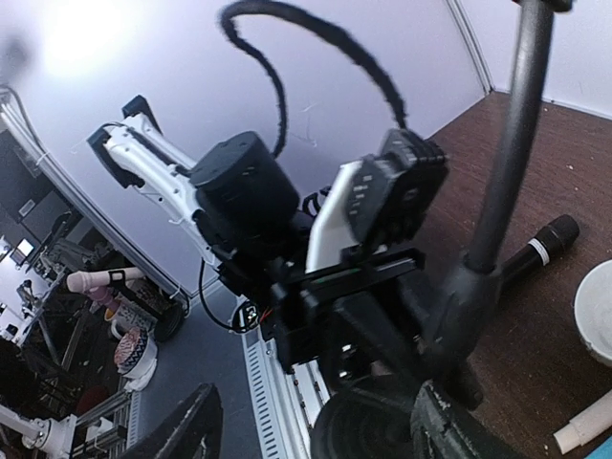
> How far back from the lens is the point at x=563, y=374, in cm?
approx. 24.9 cm
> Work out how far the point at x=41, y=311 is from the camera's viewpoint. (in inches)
approx. 102.9 in
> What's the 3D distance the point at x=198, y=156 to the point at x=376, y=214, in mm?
approx. 635 mm
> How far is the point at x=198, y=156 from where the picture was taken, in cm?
approx. 68.2 cm
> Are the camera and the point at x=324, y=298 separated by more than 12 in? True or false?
false
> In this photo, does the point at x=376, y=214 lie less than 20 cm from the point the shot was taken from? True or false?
true
